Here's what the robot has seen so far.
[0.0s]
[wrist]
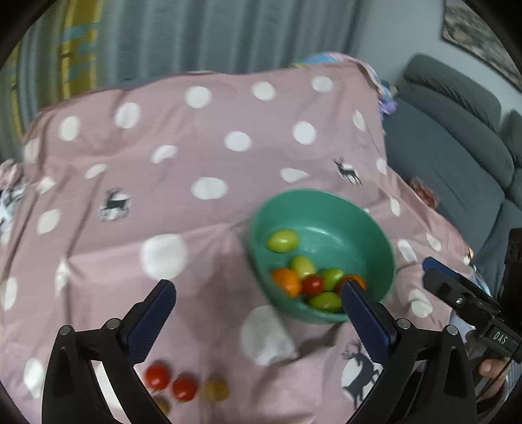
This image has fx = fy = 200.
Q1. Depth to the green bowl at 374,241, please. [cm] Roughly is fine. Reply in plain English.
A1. 28 cm, roughly.

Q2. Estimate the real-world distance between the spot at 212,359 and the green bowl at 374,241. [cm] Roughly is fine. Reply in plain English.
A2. Looks like 28 cm.

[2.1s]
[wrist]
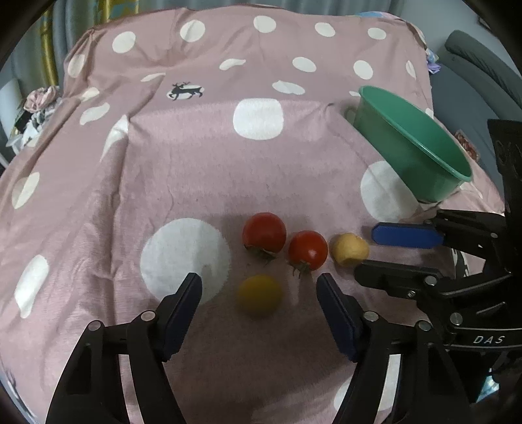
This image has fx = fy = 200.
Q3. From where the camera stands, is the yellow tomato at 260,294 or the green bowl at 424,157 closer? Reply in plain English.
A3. The yellow tomato is in front.

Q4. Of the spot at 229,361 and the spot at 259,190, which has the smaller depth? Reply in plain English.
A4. The spot at 229,361 is nearer.

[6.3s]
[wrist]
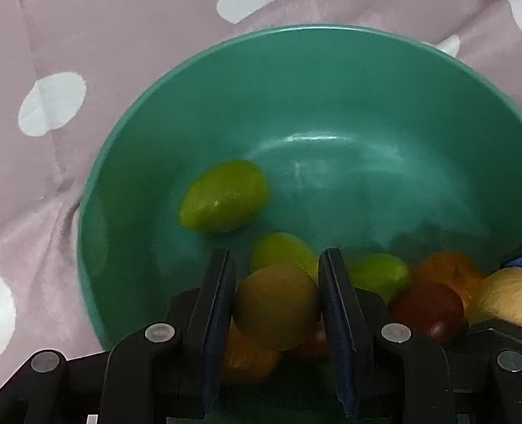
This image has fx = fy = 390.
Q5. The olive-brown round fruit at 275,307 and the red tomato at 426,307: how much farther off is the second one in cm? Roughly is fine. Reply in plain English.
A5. Depth difference is 3 cm.

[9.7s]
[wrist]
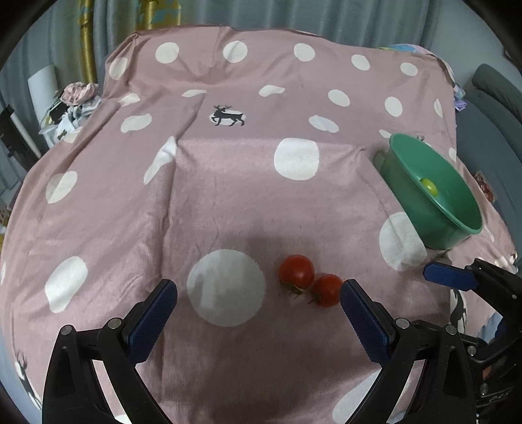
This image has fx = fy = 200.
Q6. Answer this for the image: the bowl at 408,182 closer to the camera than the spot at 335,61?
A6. Yep.

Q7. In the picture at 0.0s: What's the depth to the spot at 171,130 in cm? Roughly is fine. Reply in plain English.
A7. Roughly 46 cm from the viewpoint.

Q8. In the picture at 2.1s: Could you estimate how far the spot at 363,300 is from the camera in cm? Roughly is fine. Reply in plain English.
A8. About 13 cm from the camera.

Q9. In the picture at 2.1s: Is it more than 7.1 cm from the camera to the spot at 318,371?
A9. Yep.

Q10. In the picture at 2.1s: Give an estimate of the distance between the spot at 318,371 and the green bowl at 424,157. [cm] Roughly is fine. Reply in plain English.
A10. About 21 cm apart.

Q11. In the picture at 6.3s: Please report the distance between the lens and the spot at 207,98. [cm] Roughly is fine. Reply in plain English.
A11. 20 cm from the camera.

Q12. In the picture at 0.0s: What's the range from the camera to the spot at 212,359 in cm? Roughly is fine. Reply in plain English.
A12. It's roughly 19 cm from the lens.

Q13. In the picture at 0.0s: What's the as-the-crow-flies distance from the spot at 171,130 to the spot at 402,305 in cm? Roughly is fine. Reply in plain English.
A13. About 65 cm.

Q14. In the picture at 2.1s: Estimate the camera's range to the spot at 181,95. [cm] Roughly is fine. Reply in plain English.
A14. Maybe 27 cm.

